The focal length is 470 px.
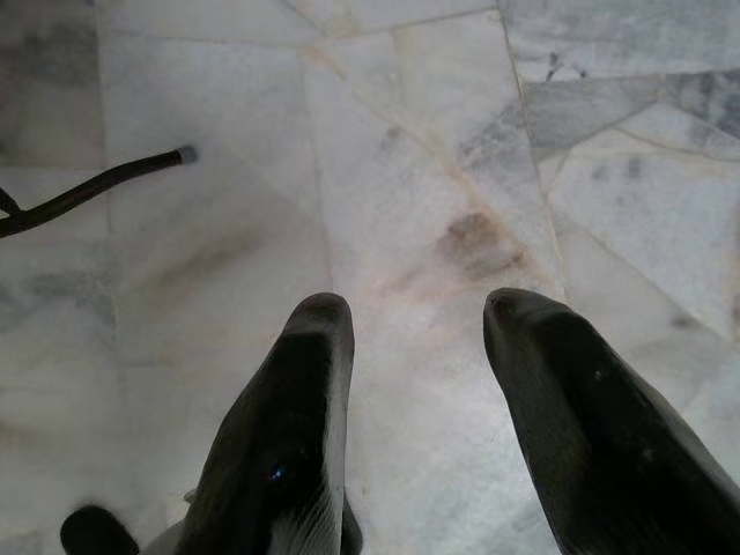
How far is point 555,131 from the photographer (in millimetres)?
711

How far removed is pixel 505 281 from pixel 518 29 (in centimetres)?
40.6

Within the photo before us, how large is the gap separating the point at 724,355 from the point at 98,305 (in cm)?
90.4

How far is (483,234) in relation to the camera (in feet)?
2.246

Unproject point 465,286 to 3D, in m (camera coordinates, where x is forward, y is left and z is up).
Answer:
(0.669, -0.135, -0.022)

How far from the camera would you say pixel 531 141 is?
0.707 m

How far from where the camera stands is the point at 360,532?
622 millimetres

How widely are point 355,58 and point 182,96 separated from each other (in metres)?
0.293

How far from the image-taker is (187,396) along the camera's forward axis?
0.644 m

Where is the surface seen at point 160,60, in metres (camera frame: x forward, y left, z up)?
(0.792, 0.358, 0.358)

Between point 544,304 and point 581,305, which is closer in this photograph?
point 544,304

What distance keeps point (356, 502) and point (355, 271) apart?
1.026 ft

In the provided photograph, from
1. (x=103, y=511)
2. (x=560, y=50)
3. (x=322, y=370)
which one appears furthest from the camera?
(x=560, y=50)

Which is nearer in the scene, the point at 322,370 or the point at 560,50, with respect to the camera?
the point at 322,370

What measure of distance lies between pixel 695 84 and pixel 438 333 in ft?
1.843

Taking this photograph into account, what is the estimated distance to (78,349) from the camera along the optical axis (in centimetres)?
65.8

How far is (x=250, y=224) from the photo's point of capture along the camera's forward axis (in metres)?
0.695

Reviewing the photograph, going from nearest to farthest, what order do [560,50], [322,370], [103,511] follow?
[322,370] → [103,511] → [560,50]

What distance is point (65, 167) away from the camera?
733 millimetres

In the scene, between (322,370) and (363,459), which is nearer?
(322,370)

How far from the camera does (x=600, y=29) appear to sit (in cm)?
73.9

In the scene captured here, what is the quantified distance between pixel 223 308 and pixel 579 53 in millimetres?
671

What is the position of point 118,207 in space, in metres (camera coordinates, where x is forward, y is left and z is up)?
(0.706, 0.382, 0.096)
